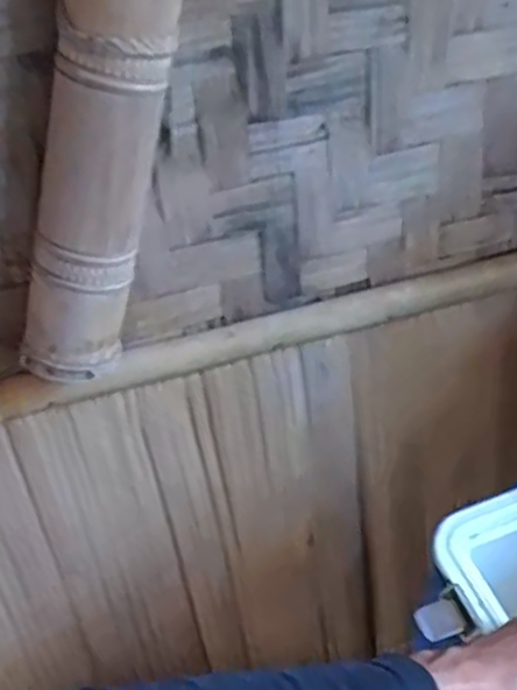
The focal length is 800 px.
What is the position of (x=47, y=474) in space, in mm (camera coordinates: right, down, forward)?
(-201, 126, 777)

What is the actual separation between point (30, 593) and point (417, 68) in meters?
0.625

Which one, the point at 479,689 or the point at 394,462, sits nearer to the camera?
the point at 479,689

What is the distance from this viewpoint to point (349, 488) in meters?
0.879

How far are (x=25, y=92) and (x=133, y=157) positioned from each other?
10.1 centimetres

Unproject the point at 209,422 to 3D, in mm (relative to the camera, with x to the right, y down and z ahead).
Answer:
(-48, 78, 802)

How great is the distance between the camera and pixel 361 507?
0.887 meters

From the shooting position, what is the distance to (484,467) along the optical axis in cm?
90.0

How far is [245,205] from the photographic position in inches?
28.31

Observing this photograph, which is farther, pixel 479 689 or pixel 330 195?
pixel 330 195

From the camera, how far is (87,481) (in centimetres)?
79.3

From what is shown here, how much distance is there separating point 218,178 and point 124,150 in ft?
0.439

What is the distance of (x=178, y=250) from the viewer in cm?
71.4

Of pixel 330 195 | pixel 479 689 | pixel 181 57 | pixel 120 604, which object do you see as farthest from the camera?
pixel 120 604

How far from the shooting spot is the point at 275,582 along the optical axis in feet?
2.907

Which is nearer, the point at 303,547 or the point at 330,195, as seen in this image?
the point at 330,195

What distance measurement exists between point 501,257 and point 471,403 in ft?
0.549

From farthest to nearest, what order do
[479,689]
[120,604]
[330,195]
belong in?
[120,604]
[330,195]
[479,689]

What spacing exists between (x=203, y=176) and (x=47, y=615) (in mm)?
474

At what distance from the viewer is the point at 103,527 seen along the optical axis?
2.676 ft

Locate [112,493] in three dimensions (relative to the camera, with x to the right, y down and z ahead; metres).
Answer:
(-0.145, 0.150, 0.806)

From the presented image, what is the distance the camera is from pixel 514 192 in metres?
0.794

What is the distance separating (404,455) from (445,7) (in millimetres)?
455
